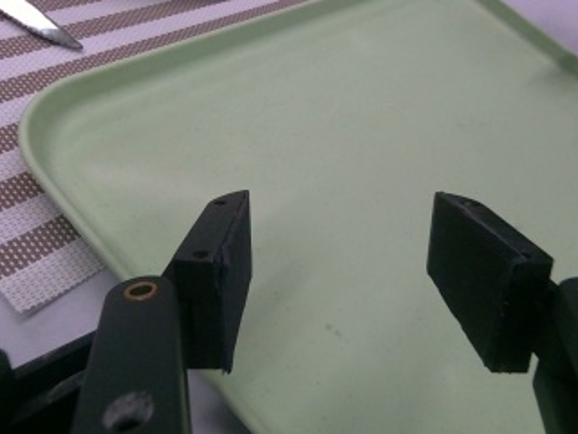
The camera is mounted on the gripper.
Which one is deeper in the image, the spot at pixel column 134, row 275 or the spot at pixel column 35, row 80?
The spot at pixel column 35, row 80.
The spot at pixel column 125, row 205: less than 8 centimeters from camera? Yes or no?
No.
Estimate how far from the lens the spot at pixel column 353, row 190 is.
18.4 centimeters.
